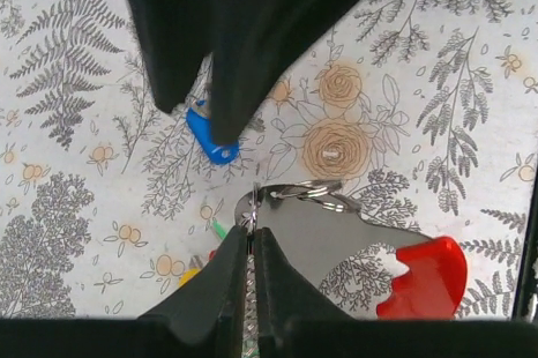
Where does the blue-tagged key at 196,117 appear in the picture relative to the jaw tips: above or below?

Above.

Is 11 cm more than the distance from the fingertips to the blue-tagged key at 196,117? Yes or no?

No.

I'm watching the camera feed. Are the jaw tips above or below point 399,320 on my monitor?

Above.

